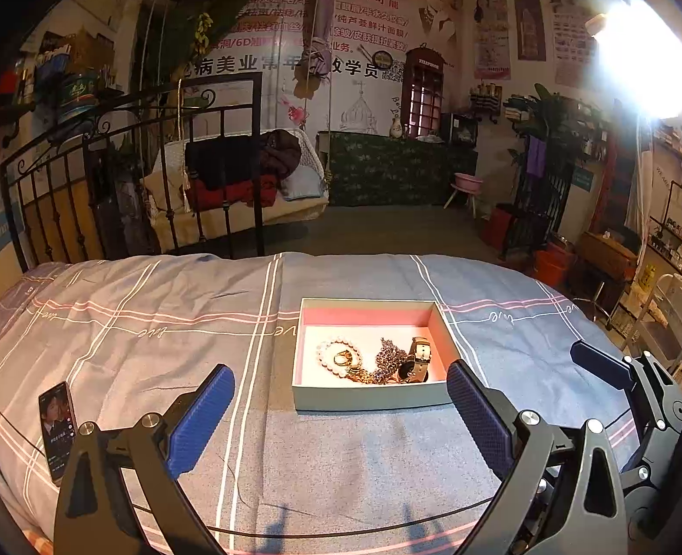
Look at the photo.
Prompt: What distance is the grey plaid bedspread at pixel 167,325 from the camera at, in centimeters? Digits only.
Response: 37

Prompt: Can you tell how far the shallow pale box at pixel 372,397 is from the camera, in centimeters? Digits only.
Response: 26

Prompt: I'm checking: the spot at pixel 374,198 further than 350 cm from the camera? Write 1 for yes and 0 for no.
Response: 0

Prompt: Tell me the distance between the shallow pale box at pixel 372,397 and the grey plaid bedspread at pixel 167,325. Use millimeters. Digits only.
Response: 346

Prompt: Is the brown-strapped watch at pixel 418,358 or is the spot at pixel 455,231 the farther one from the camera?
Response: spot at pixel 455,231

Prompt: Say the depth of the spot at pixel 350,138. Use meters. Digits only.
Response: 2.25

